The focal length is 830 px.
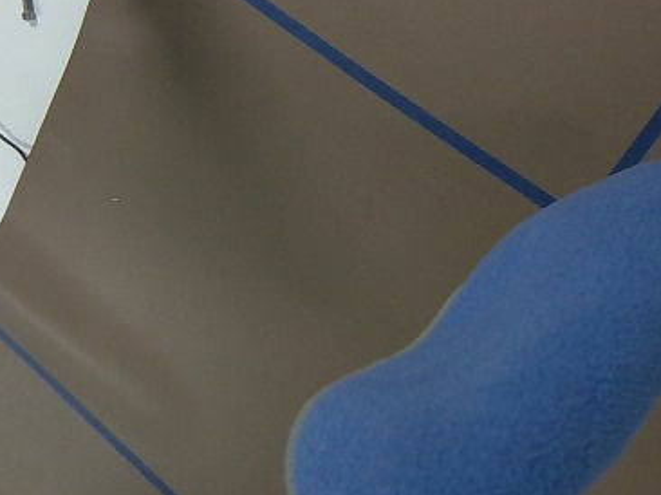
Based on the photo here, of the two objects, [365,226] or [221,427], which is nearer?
[365,226]

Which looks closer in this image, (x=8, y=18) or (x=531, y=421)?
(x=531, y=421)

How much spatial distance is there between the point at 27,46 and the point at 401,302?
489 millimetres

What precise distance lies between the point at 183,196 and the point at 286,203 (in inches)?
3.62

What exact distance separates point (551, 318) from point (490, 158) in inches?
13.13

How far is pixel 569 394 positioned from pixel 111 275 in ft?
1.83

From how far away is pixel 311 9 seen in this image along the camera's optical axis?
573 millimetres

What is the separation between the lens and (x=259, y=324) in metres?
0.65

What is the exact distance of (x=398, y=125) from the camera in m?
0.56

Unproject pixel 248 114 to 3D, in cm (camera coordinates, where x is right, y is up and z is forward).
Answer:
(-6.1, 9.8, 61.4)

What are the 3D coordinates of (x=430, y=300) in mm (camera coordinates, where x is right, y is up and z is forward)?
(70, -37, 582)

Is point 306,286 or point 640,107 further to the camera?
point 306,286

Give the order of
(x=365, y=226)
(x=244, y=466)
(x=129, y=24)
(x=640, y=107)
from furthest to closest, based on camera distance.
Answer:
(x=244, y=466)
(x=129, y=24)
(x=365, y=226)
(x=640, y=107)

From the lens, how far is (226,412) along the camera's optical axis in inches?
26.88

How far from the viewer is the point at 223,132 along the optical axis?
627 mm

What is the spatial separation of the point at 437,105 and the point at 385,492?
15.80 inches

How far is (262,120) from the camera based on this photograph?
60.9cm

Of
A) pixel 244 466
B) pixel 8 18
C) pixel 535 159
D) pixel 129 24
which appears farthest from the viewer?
pixel 8 18

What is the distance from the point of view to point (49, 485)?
0.80 metres

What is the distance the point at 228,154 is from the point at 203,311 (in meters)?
0.13

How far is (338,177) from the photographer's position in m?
0.59

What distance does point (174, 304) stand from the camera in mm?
684

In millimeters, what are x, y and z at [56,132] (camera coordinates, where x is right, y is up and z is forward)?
(-229, 96, 701)
